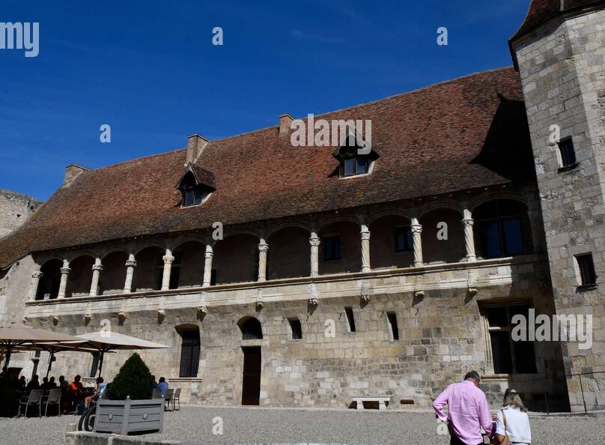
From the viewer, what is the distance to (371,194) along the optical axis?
18317 millimetres

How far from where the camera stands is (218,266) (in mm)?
22398

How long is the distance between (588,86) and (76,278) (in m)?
23.1

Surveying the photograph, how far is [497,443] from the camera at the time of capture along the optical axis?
5727 mm

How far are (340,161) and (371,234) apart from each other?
10.7ft

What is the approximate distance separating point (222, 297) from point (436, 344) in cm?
830

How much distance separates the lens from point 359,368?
17.9 meters

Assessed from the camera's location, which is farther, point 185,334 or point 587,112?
point 185,334

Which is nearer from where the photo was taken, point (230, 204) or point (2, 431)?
point (2, 431)

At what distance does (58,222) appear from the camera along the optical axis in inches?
1108

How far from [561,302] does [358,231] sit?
7545 millimetres

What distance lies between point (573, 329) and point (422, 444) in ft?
20.7

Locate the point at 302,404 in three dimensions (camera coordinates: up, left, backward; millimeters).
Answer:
(-5991, -44, -18646)

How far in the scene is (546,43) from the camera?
53.0 feet

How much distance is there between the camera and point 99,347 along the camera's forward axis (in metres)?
16.3

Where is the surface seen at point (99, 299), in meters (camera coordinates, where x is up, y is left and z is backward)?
(-3.20, 8.62, -23.97)

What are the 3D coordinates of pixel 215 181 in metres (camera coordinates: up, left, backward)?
(1.87, 3.91, -24.58)

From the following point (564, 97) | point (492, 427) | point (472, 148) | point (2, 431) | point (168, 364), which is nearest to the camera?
point (492, 427)

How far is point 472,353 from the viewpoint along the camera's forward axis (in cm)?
1617

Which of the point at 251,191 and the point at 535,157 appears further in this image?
the point at 251,191

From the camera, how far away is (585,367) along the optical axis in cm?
1337

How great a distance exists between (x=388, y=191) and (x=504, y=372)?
6.51 metres

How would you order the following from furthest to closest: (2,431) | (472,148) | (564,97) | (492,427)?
(472,148)
(564,97)
(2,431)
(492,427)
